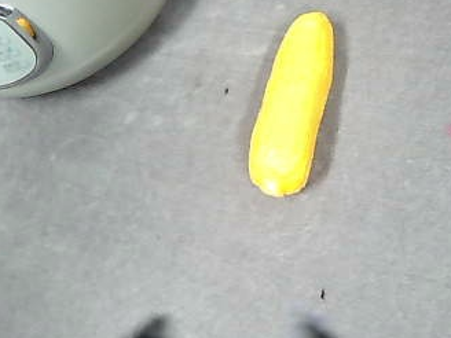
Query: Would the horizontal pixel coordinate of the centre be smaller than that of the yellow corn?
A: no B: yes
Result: B: yes
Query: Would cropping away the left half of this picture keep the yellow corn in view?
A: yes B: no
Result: A: yes
